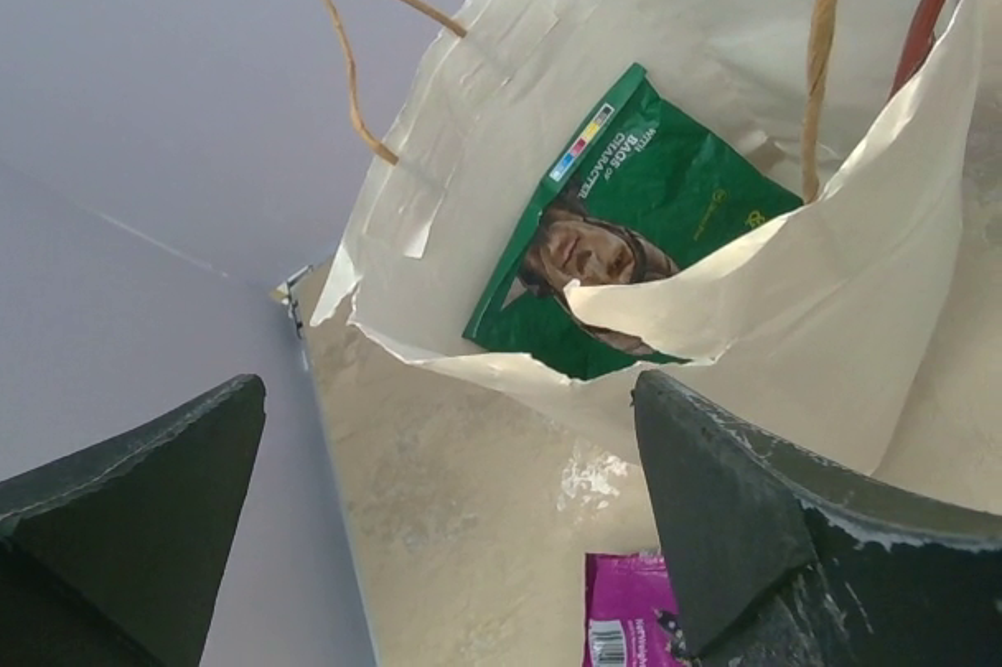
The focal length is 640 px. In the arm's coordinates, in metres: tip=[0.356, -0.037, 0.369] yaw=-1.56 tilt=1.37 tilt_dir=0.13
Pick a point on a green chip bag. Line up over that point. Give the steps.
Green chip bag: at (645, 193)
Where the gripper would land: (731, 540)
Offset right in the picture ≈ 0.005 m, ignoring height (the point only appears left of the landing spot because of the viewpoint)
Offset up in the picture ≈ 0.197 m
Picture right, in the arm's axes = (cos(yaw), sin(yaw)) = (cos(-1.56), sin(-1.56)) = (0.011, -1.000)
Picture up, in the arm's axes = (-sin(yaw), cos(yaw)) = (1.000, 0.011)
Move = offset right * picture right + offset up * picture up = 0.005 * (0.011, -1.000) + 0.197 * (1.000, 0.011) = (0.197, -0.003) m
Target = tip + move = (0.356, -0.037) + (0.197, -0.003) = (0.553, -0.040) m
Distance to move = sqrt(0.197^2 + (-0.003)^2) = 0.197 m
Lined up before moving (within 0.02 m)? 0.197 >= 0.02, so no
